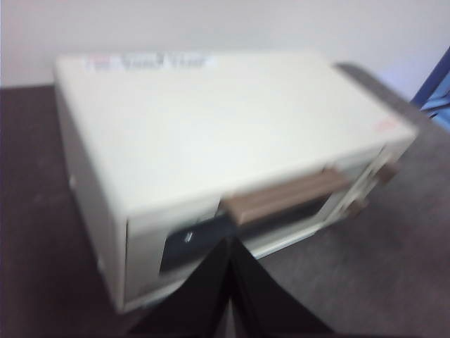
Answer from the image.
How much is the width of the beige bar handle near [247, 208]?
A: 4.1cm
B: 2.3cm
B
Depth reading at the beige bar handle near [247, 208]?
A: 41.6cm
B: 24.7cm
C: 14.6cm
B
